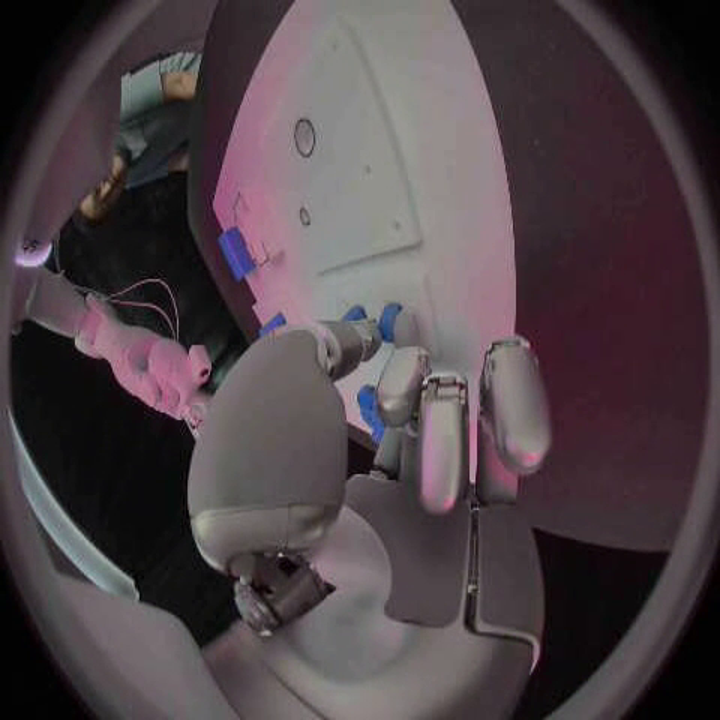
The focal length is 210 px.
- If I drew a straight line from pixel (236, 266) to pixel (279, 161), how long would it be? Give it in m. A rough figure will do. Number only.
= 0.16
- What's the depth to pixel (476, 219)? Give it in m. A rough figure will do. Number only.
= 0.08
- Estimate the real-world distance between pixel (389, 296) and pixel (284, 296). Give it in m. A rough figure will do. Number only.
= 0.16
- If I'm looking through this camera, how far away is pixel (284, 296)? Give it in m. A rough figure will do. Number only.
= 0.25
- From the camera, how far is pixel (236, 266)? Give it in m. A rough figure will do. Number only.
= 0.24
